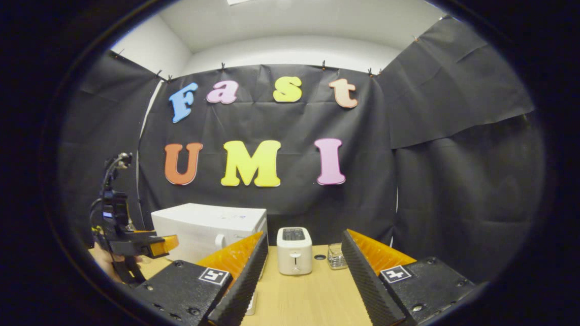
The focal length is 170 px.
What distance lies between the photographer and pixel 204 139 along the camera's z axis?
37.17 inches

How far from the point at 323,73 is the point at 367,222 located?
48.94 inches

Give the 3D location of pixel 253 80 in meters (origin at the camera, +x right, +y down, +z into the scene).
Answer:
(-0.275, -0.698, 1.047)

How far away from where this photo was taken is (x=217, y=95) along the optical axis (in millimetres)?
1010

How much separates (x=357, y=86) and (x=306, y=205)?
1037mm

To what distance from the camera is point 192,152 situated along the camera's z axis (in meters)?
0.935

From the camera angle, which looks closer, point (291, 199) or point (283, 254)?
point (283, 254)

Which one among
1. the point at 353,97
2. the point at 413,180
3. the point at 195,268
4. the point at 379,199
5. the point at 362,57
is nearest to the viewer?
the point at 195,268

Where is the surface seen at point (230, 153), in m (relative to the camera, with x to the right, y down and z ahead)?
(-0.366, -0.071, 0.958)

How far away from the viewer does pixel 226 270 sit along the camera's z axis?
7.4 centimetres

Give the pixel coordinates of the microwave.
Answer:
(209, 227)

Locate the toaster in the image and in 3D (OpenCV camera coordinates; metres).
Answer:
[294, 249], at (0.013, 0.330, 0.476)

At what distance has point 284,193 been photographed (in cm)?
91.8

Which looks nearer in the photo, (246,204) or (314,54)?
(246,204)

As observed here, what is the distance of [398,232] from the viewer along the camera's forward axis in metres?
0.749

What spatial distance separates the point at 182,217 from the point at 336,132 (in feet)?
3.140

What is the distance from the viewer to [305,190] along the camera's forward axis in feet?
3.005

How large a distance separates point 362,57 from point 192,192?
1.948 metres

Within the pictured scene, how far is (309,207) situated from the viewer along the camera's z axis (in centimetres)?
90.0
